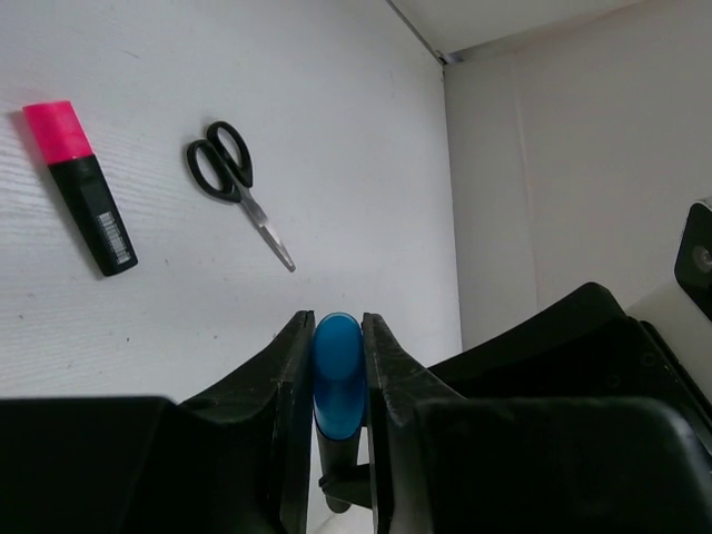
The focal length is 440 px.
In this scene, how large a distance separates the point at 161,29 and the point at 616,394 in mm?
374

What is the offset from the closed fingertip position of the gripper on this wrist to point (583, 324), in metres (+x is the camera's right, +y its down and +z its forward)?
(0.091, 0.003, 0.015)

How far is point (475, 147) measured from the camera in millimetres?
965

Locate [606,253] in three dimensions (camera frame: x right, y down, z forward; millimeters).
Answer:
(481, -39, 840)

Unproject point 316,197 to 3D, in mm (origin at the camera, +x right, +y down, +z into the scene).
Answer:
(-48, -85, 488)

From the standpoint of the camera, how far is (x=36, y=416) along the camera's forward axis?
34 millimetres

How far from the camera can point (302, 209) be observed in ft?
1.515

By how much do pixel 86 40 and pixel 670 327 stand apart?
357 mm

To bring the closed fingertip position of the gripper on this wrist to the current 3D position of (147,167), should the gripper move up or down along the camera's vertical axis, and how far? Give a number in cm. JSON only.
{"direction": "up", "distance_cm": 9.2}

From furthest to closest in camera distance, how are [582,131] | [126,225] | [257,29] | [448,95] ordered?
[448,95] > [582,131] > [257,29] > [126,225]

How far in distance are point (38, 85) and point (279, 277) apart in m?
0.235

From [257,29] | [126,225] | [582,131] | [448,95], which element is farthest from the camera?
[448,95]

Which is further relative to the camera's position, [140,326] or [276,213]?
[276,213]

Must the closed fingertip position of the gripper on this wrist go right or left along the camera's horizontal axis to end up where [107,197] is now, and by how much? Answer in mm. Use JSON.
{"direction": "left", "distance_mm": 151}

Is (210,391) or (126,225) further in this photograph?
(126,225)

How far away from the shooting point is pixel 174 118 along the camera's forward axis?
331mm

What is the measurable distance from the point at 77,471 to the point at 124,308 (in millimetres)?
291

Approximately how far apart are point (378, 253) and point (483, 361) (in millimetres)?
440

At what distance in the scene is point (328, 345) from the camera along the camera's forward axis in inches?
4.59

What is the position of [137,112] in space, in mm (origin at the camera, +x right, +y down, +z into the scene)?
(-157, -113, 305)

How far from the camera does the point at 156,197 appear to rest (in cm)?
31.4

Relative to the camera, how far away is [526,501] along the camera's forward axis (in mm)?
30

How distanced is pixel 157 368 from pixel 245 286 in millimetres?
106

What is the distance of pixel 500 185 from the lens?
3.085 ft

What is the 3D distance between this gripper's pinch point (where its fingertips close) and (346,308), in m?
0.378

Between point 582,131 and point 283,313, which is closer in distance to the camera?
point 283,313

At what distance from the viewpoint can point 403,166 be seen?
2.307 ft
